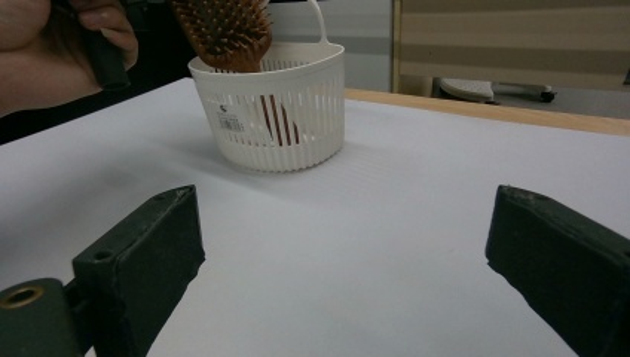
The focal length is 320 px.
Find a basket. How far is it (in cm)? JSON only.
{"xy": [274, 109], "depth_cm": 28.1}
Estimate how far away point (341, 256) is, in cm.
22.4
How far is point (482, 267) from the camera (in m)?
0.20
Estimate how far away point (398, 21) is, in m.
1.36
